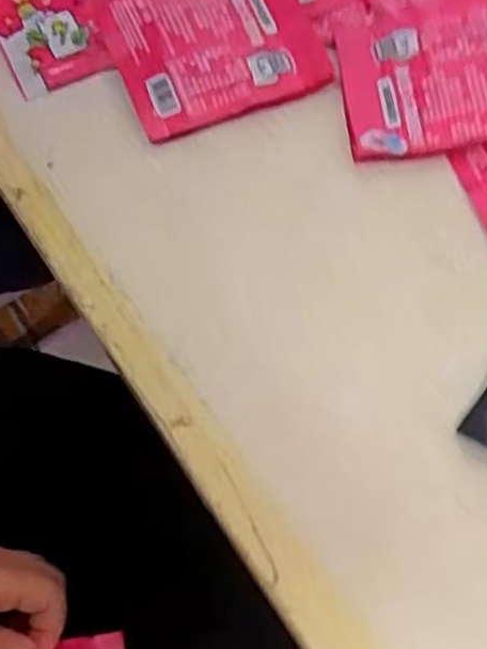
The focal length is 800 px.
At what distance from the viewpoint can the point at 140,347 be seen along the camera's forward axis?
0.386 metres

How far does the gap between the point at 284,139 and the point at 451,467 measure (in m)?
0.198

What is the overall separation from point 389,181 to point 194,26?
13.5 centimetres

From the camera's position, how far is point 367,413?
376 millimetres

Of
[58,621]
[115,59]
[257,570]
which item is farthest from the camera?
[115,59]

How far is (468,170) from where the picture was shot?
0.425 metres

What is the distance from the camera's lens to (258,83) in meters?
0.446

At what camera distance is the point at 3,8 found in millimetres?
466

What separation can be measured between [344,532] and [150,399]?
0.109m

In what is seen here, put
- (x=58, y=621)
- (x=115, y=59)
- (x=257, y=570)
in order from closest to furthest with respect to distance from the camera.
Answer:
(x=257, y=570)
(x=58, y=621)
(x=115, y=59)

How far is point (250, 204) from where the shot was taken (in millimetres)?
423

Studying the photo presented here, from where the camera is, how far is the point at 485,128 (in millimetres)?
422

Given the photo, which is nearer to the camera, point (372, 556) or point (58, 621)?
point (372, 556)

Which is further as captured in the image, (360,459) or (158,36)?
(158,36)

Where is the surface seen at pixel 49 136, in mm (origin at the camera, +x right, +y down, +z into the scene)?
(-103, -100, 440)

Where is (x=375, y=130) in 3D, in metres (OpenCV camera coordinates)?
(0.071, -0.103, 0.428)

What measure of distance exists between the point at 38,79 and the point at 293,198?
0.156 metres

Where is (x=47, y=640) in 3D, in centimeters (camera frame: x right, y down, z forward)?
(-10.0, 16.2, 40.7)

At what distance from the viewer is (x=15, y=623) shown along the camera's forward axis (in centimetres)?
41.0

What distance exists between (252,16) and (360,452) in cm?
25.1

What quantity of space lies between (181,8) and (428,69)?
0.462 feet

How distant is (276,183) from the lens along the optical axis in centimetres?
42.6

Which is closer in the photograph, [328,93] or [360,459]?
[360,459]
